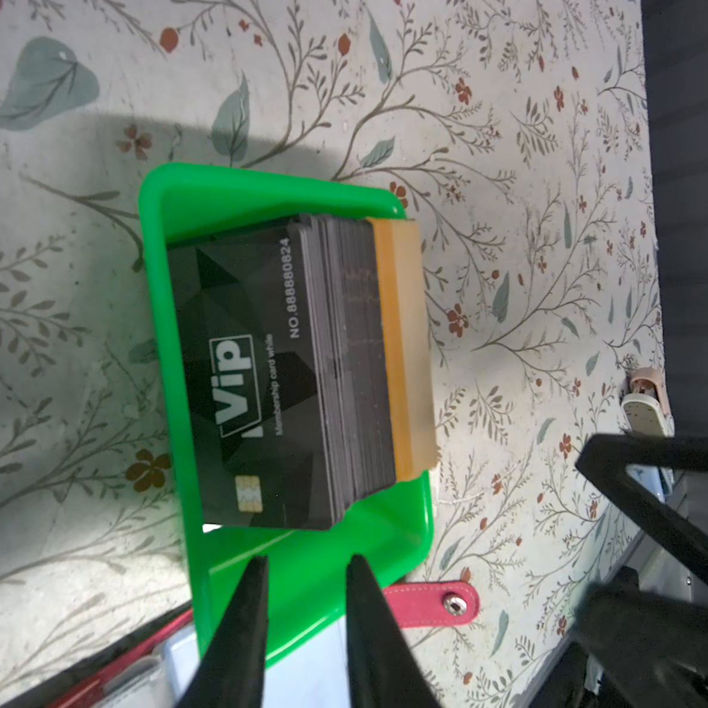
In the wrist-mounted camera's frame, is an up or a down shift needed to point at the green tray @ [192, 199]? Up
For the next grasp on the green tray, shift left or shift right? Left
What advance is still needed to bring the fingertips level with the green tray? 5.4 cm
